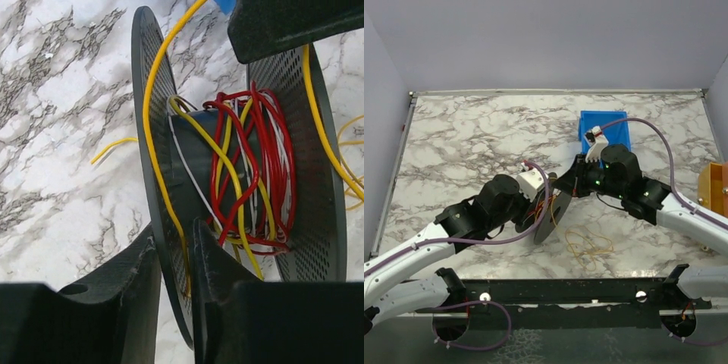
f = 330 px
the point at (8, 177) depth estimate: 0.334 m
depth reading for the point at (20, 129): 0.338 m
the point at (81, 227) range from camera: 0.319 m
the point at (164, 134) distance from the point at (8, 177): 0.241 m
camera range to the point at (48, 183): 0.328 m
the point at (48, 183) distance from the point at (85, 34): 0.158 m
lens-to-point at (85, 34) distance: 0.342 m
